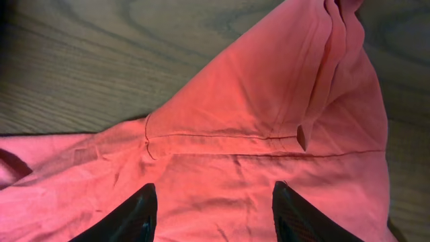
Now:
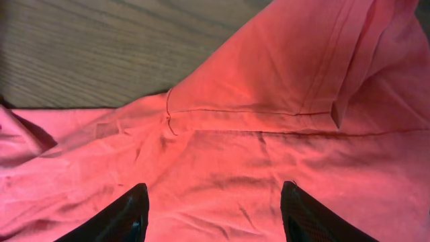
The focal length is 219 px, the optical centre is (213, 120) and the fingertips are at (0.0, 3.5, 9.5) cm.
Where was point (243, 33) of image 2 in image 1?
[217, 62]
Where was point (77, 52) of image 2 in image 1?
[56, 77]
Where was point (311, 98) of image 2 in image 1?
[279, 123]
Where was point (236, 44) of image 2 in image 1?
[210, 72]
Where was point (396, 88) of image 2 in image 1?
[352, 113]
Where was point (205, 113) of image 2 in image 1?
[182, 137]
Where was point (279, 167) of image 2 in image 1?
[253, 188]
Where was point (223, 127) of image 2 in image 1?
[200, 151]
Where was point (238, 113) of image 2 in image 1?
[213, 137]
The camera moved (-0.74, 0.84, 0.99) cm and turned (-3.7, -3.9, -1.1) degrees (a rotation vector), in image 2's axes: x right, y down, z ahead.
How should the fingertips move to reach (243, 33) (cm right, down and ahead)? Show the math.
Match in image 1: (217, 62)
Lens distortion: small
Corrected for the turn = (217, 62) rotated by (3.7, 3.9, 1.1) degrees = (233, 47)
Parallax in y = 47 - 33 = 14 px
Pixels from centre = 47 - 120 = -73 px
Depth = (focal length × move down - pixels from centre × move ahead) / parallax = (219 × 0.84 - (-73) × 0.99) / 14 = (183.96 - (-72.27)) / 14 = 256.23 / 14 = 18.3 cm
Right of the camera = (x - centre x) × depth / focal length = (243 - 213) × 18.3 / 219 = 2.5 cm
Down from the camera = (y - centre y) × depth / focal length = (33 - 120) × 18.3 / 219 = -7.3 cm
Offset = (right, down, depth) - fingertips = (2.5, -7.3, 18.3) - (0.0, 3.5, 9.5) = (2.5, -10.8, 8.8) cm
Would closing now pinch that exact spot? no
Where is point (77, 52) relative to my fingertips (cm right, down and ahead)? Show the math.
Match in image 1: (56, 77)
Lens distortion: small, but the parallax is too slight for a reliable depth
Estimated depth ≈ 23.7 cm
Right of the camera = (x - centre x) × depth / focal length = (77 - 213) × 23.7 / 219 = -14.7 cm
Down from the camera = (y - centre y) × depth / focal length = (52 - 120) × 23.7 / 219 = -7.4 cm
Offset = (right, down, depth) - fingertips = (-14.7, -7.4, 23.7) - (0.0, 3.5, 9.5) = (-14.7, -10.9, 14.2) cm
Would closing now pinch that exact spot? no
